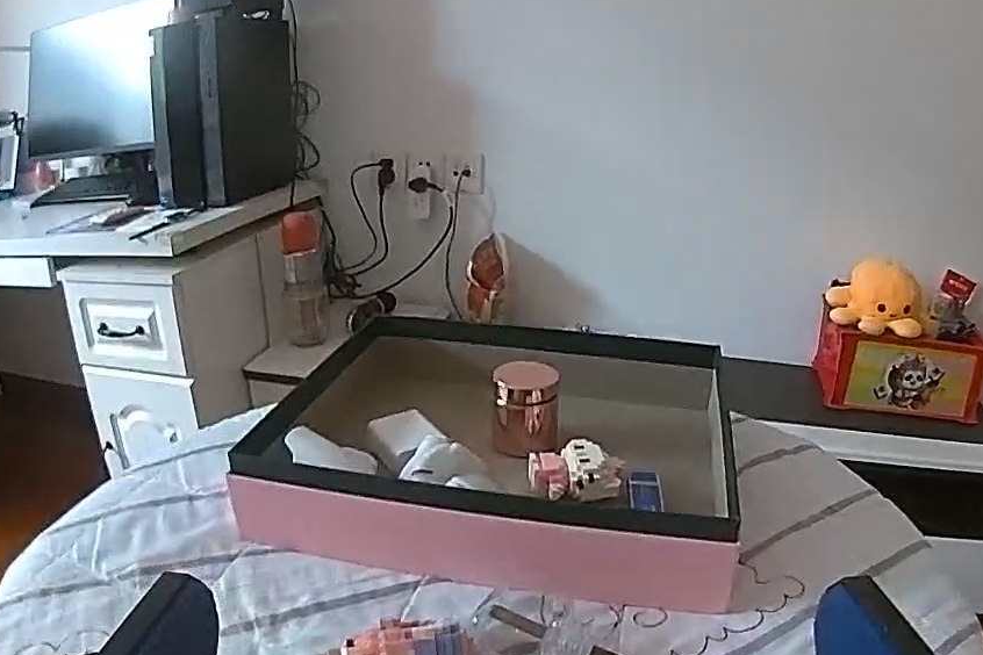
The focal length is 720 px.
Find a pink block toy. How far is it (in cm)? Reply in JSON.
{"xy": [408, 647], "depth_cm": 28.0}
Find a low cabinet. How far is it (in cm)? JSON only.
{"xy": [909, 455], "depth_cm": 107.5}
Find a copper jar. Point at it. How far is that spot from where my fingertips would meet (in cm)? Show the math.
Where the fingertips would meet: at (516, 576), depth ≈ 12.9 cm
Copper jar: at (525, 408), depth ≈ 46.7 cm
Ahead = object depth − fingertip depth = 46.7 − 12.9 = 33.8 cm
Right of the fingertips ≈ 0.9 cm
Down from the fingertips ≈ -1.8 cm
Total distance = √(ahead² + right² + down²) = √(33.8² + 0.9² + (-1.8)²) = 33.9 cm
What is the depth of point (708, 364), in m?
0.53
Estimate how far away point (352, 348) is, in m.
0.53
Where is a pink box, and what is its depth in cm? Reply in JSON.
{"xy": [478, 540], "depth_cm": 35.6}
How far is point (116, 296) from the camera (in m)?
1.11
